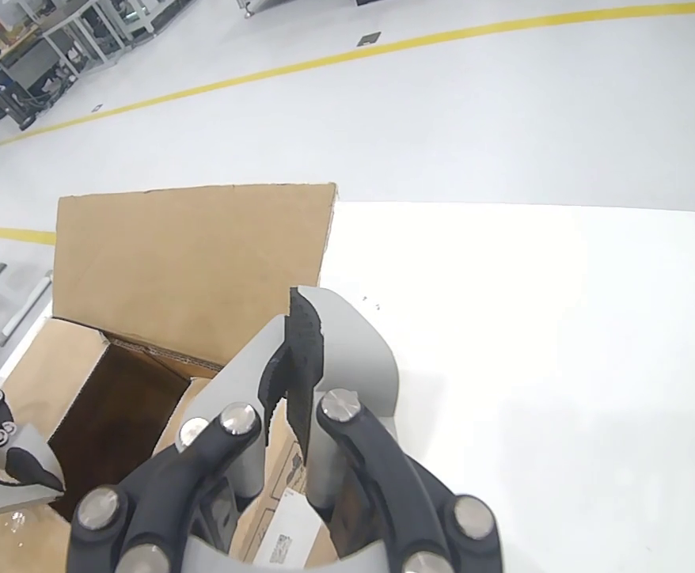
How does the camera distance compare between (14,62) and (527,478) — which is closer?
(527,478)

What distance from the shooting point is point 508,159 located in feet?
4.538

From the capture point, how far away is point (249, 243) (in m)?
0.236

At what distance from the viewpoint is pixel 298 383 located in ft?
0.354

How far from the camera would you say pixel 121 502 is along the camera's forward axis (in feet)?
0.198

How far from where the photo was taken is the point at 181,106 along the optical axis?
8.366 feet

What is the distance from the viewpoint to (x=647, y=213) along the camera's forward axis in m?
0.391

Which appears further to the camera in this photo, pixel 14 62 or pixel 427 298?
pixel 14 62

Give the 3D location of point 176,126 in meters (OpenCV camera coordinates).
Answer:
(-1.114, -1.043, 2.379)

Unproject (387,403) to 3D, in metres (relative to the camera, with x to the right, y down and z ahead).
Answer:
(0.009, 0.030, 0.096)

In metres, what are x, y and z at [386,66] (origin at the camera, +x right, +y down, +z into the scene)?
(0.188, -1.122, 2.018)

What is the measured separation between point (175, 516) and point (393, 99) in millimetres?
1979

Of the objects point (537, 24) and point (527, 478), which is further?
point (537, 24)

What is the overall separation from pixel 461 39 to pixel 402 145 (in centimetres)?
80.6

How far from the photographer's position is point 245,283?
0.234m

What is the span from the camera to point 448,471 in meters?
0.309

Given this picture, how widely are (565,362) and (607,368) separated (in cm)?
3.0

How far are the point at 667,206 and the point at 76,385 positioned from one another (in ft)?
4.634

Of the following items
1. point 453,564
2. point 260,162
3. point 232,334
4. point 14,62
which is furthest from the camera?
point 14,62

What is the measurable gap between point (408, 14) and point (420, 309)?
2490 mm

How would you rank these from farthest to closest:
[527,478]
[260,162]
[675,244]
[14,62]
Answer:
[14,62], [260,162], [675,244], [527,478]

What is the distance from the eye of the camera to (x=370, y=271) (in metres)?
0.456

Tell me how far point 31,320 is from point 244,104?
1.660 meters
